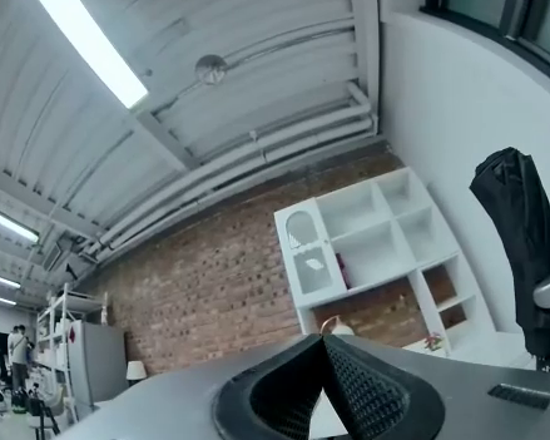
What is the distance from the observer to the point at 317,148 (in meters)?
1.598

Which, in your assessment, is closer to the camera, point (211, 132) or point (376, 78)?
point (376, 78)

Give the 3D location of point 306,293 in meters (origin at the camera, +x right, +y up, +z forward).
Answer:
(0.160, -0.399, 0.957)

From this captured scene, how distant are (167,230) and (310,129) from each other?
6.020 ft

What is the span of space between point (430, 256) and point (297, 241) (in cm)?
86.3

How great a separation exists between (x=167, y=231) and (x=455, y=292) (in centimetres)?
269.7

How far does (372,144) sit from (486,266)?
140.9 cm

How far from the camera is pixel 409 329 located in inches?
34.31

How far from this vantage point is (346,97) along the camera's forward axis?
5.065 ft

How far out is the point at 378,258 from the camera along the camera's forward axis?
109.0cm

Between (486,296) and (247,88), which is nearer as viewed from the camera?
(486,296)

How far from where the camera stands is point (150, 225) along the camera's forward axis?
198.2 cm

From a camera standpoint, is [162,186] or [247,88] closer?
[247,88]

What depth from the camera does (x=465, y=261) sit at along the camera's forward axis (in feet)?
2.160

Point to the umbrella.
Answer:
[524,243]

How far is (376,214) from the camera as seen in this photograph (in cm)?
120.8

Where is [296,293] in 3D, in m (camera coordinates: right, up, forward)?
(0.107, -0.401, 0.973)

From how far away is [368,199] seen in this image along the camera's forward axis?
1.244 metres
